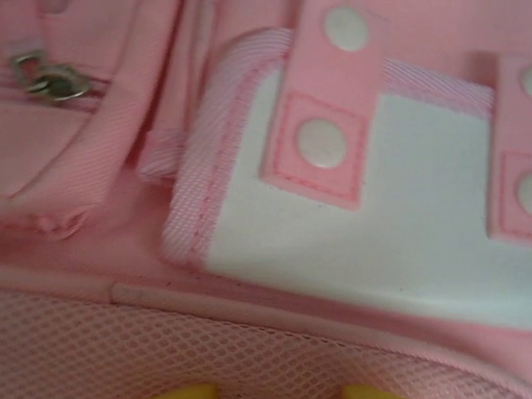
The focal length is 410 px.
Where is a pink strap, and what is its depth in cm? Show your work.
Location: (331, 85)
Endpoints: (281, 90), (375, 107)
Size in the image = √((375 - 281)² + (107 - 90)²) = 96 px
Actual size ≈ 2.5 cm
Depth = focal length · actual size / size in the image = 410 · 2.5 / 96 = 10.7 cm
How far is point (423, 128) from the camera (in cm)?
10.7
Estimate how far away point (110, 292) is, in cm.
8.6
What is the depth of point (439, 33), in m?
0.122
